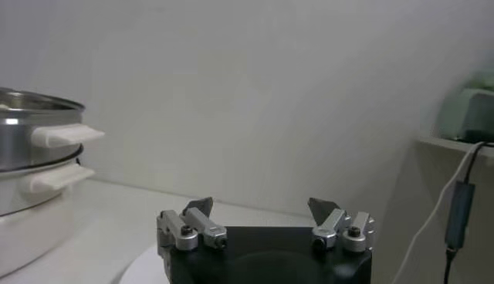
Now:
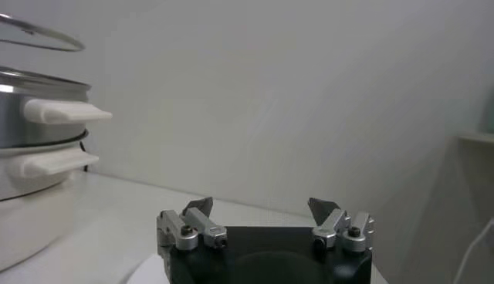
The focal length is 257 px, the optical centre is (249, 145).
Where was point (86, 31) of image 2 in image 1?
[76, 44]
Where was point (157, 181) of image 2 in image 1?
[147, 184]
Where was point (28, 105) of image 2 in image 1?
[34, 133]
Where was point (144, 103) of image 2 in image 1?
[133, 112]
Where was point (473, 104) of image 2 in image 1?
[430, 111]
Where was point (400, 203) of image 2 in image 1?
[368, 199]
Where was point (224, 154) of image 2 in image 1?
[208, 158]
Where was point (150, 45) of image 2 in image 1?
[137, 58]
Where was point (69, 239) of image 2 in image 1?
[70, 241]
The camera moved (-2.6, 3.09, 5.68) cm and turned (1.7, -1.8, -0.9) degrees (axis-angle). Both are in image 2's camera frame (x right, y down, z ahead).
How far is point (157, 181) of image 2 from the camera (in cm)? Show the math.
In image 1: (147, 184)
Lens distortion: small
With the camera's turn undone = (147, 184) rotated by (-1.7, 1.8, 0.9) degrees = (155, 190)
Parallax in y = 190 - 181 = 9 px, too small to triangulate
Depth ≈ 63.0 cm
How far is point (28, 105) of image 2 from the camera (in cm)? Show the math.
In image 1: (34, 133)
Lens distortion: small
With the camera's turn undone = (34, 133) rotated by (-1.7, 1.8, 0.9) degrees = (48, 138)
Parallax in y = 138 - 105 = 33 px
Pixels from centre = 138 - 145 = -7 px
Depth = (focal length × move down - pixels from centre × move ahead) / parallax = (257 × 3.09 - (-7) × 5.68) / 33 = (794.13 - (-39.76)) / 33 = 833.89 / 33 = 25.3 cm
